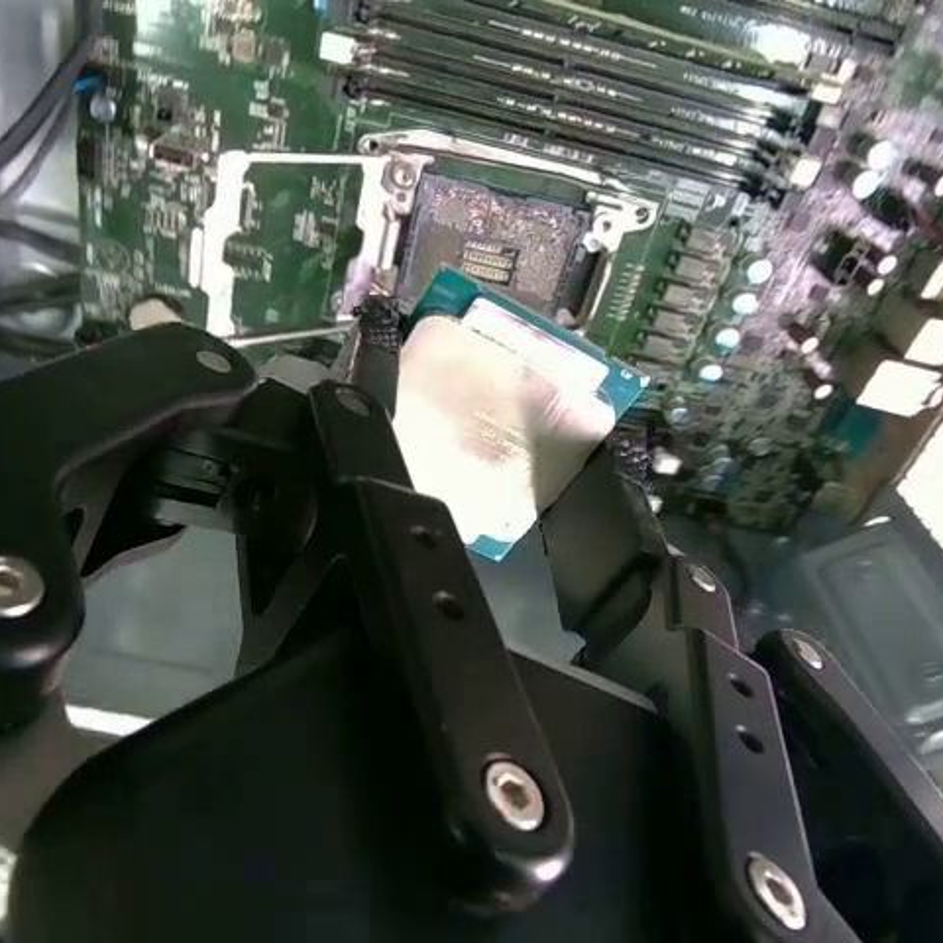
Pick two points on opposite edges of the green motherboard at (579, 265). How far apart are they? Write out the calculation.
Actual size ≈ 29.8 cm
Edge pixels: (85, 265), (932, 265)
Size in the image = 932 − 85 = 847 px
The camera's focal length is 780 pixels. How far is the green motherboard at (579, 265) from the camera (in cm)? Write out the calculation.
Distance from the camera = focal length × actual size ÷ size in the image = 780 × 29.8 ÷ 847 = 27.4 cm
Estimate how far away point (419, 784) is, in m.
0.062
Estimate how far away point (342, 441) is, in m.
0.100
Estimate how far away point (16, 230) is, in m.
0.291
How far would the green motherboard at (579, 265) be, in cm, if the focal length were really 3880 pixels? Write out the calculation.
Distance from the camera = focal length × actual size ÷ size in the image = 3880 × 29.8 ÷ 847 = 136.5 cm
